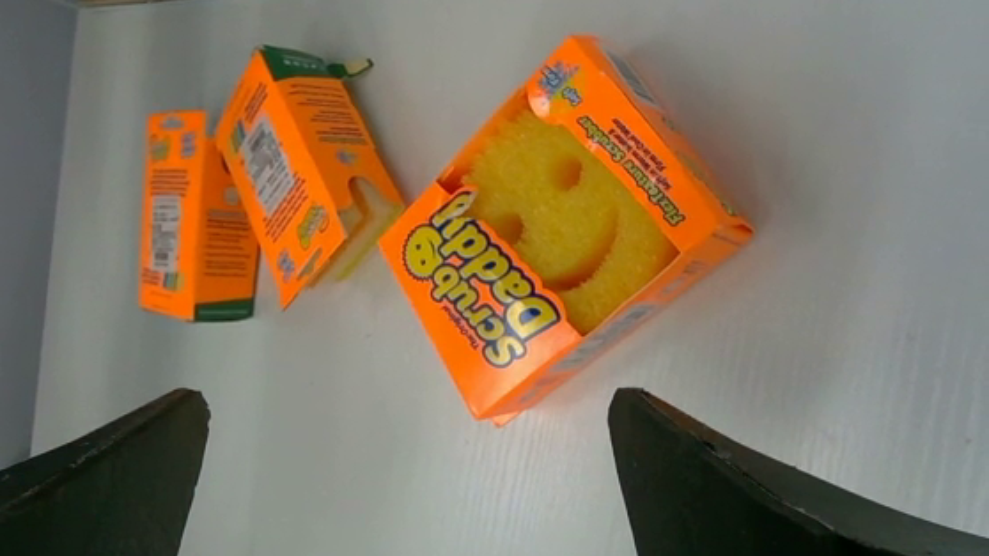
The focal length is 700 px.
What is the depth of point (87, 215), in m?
0.622
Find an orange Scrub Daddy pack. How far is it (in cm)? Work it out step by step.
Location: (576, 213)
Edge pixels: (475, 139), (622, 334)
Span in the image = √((622 - 475)² + (334 - 139)²) = 244 px
True span ≈ 10.7 cm
Depth = focal length × true span / span in the image = 700 × 10.7 / 244 = 30.7 cm
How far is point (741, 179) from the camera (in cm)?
27.5
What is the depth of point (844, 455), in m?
0.251
